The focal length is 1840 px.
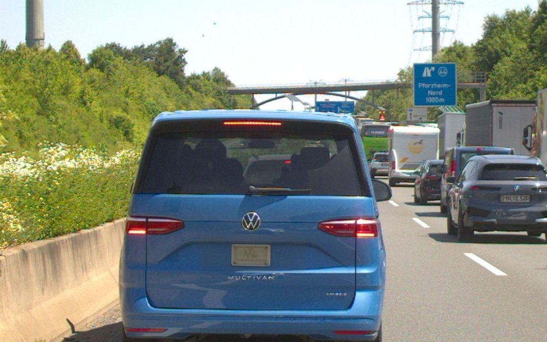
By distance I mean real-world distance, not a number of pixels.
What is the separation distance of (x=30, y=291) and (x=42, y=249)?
84 cm

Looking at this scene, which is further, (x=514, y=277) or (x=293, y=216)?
(x=514, y=277)

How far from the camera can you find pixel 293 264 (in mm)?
12485

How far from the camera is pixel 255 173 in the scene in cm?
1301

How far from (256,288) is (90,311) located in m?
4.27

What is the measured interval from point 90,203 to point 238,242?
529 centimetres

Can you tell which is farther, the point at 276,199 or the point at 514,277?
the point at 514,277

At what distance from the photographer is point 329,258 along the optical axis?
12.6m

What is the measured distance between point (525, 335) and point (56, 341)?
451 cm

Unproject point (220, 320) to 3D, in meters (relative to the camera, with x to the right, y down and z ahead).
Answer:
(-0.36, 1.01, 12.50)

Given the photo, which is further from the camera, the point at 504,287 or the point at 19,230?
the point at 504,287

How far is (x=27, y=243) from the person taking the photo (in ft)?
47.1

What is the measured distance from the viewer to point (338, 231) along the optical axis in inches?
494

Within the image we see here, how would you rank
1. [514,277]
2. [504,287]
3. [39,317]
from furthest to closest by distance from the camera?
1. [514,277]
2. [504,287]
3. [39,317]

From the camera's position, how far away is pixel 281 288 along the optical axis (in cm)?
1255

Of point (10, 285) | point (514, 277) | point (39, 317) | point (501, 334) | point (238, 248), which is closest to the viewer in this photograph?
point (238, 248)

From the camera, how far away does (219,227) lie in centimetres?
1254

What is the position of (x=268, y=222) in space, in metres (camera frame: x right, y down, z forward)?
(-0.03, 0.35, 12.56)

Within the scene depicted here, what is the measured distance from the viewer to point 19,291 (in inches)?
532

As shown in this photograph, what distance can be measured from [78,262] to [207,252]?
4.17 metres

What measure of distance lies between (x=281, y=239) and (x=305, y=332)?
65 centimetres

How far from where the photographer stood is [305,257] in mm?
12432

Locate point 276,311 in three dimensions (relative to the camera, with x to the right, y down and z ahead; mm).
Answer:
(23, 950, 12562)
